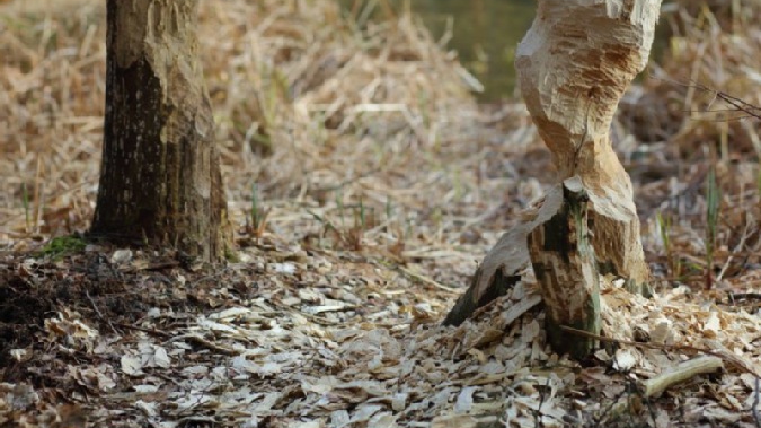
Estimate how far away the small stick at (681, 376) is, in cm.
237.9
